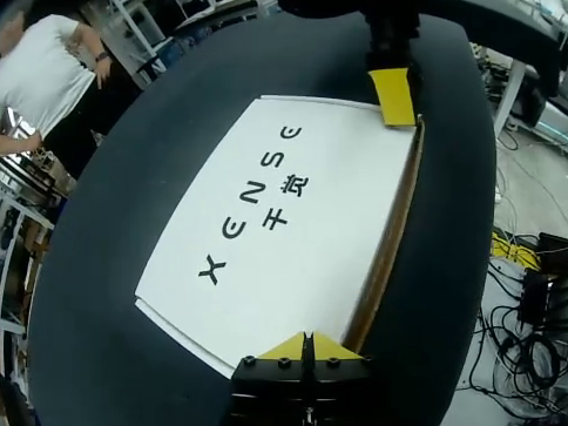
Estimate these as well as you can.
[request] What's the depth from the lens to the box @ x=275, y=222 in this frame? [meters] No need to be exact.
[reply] 0.14
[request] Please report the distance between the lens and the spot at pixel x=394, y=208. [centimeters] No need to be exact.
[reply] 13
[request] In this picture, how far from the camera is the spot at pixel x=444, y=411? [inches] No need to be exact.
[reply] 4
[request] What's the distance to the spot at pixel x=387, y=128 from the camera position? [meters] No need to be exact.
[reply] 0.15
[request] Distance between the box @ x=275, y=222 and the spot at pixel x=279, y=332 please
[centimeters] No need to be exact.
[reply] 6
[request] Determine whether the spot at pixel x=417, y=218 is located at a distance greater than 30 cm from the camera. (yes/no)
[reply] no
